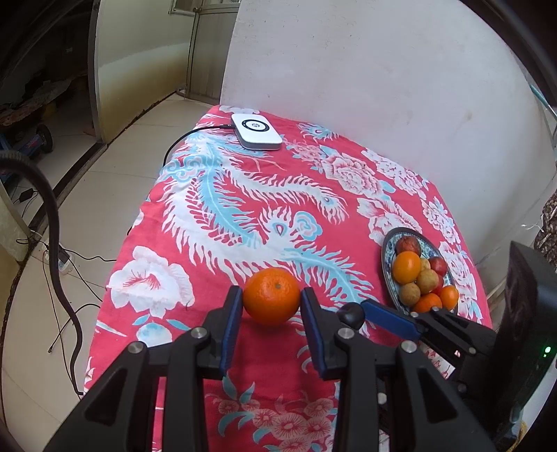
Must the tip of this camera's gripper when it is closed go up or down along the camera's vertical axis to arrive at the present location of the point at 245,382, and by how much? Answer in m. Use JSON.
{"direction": "down", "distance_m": 0.062}

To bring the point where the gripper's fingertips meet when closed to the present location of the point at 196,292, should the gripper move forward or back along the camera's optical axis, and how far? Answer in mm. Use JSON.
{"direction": "forward", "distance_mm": 19}

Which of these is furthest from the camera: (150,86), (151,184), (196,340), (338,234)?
(150,86)

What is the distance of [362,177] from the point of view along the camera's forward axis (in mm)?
309

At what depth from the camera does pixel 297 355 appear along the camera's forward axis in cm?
13.9

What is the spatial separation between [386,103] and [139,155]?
1.237 m

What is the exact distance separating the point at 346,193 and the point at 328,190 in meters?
0.029

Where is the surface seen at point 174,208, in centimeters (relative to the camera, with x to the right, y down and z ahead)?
(-8.9, -2.8, 18.6)

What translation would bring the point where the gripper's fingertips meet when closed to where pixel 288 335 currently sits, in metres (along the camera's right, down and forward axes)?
(0.015, 0.037, 0.015)

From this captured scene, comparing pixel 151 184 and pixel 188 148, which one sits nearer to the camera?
pixel 188 148

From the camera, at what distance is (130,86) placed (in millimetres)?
903

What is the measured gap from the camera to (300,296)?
0.389 ft

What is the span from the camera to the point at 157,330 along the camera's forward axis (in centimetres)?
12.5

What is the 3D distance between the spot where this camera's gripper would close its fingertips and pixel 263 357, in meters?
0.049

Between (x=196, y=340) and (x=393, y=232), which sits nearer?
(x=196, y=340)

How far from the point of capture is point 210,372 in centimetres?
6.5

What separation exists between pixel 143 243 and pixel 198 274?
5.7cm

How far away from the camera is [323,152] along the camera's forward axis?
0.322 m

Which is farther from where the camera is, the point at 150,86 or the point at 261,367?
the point at 150,86

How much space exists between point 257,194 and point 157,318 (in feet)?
0.510

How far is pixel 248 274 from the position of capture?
0.170m

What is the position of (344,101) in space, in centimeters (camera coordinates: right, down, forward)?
(14.2, -25.7, 32.3)

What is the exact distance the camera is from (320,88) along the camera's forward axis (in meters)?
0.309

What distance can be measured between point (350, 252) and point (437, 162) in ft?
1.407

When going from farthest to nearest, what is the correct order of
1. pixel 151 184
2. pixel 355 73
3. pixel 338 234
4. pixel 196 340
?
pixel 151 184, pixel 355 73, pixel 338 234, pixel 196 340

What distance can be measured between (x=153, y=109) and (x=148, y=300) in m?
1.916

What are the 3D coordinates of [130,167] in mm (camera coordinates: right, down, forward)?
(-763, -389, 946)
